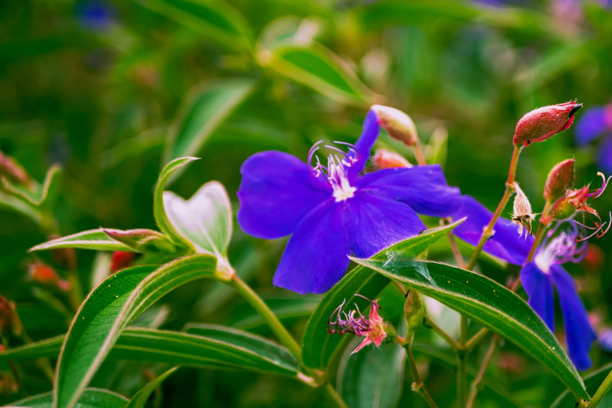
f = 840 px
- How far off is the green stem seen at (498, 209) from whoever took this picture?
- 9.4 in
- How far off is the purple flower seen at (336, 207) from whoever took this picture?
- 10.4 in
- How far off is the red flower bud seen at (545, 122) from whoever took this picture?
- 9.6 in
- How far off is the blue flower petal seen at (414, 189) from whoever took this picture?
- 9.9 in
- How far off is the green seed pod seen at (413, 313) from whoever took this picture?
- 9.3 in
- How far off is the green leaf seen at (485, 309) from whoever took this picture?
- 8.8 in
